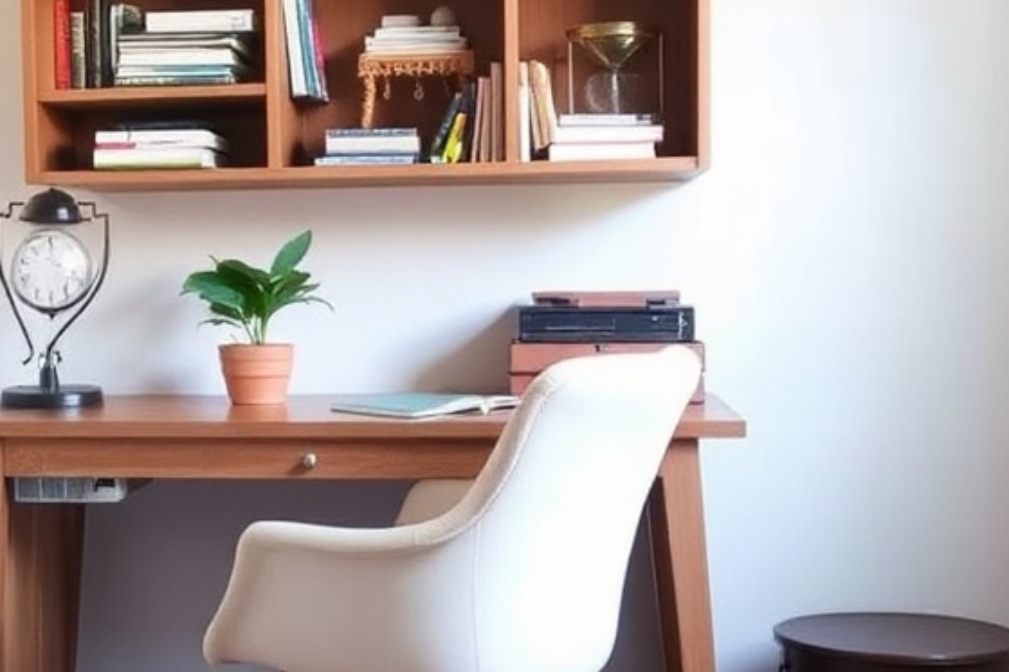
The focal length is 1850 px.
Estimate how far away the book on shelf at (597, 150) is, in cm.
332.2
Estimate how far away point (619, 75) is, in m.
3.555
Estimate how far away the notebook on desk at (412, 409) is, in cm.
318.2
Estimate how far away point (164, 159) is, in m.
3.469
